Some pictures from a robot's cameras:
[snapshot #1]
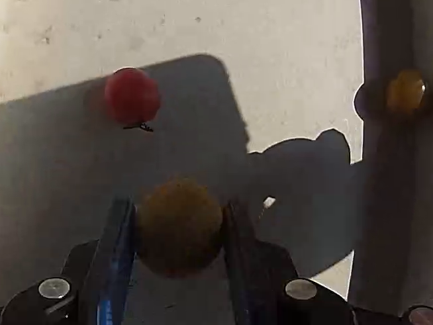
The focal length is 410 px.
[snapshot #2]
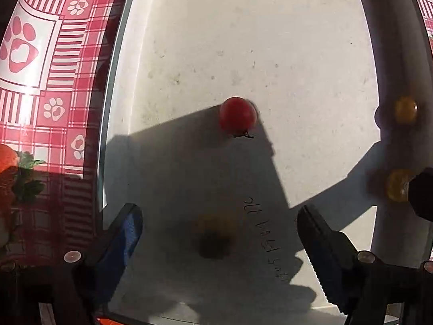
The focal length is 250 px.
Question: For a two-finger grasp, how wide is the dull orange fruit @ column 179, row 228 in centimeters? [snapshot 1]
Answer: 2.4

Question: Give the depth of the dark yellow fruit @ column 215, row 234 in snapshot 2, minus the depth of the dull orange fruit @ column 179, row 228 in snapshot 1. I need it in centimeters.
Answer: 4.3

